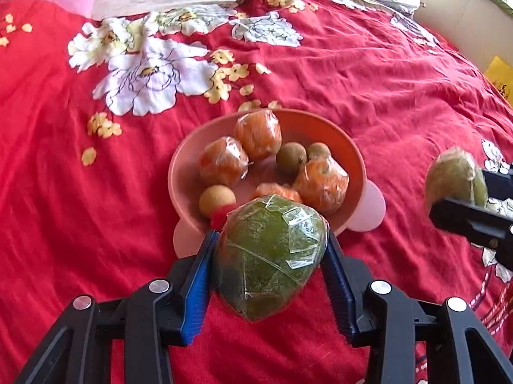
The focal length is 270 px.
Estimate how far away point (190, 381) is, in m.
0.126
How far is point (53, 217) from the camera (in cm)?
16.5
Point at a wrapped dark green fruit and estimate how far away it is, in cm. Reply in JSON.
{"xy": [271, 255], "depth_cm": 8.9}
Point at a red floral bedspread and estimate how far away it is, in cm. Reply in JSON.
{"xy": [355, 79], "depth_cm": 30.5}
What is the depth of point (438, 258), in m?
0.184
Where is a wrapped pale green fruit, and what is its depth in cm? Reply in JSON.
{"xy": [456, 176], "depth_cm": 11.6}
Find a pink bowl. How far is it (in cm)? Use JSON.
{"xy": [182, 174], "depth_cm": 20.0}
